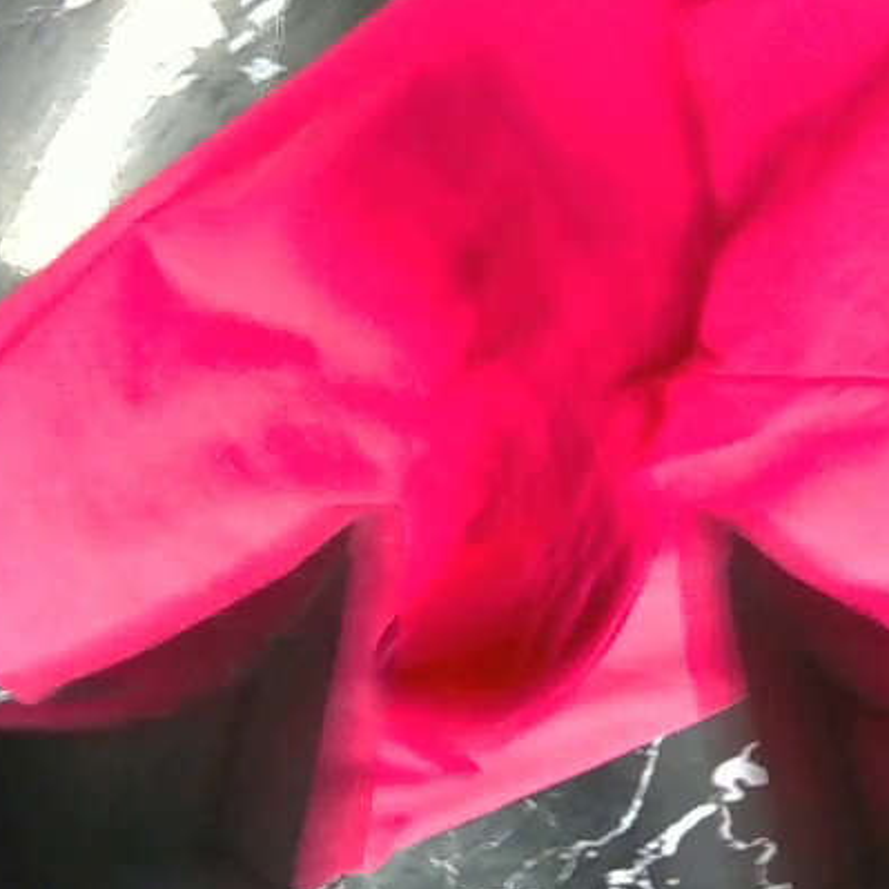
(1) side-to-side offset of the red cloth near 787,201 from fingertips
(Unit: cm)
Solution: 5.1 centimetres right
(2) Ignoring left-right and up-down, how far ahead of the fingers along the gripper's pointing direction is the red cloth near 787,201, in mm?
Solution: 65 millimetres
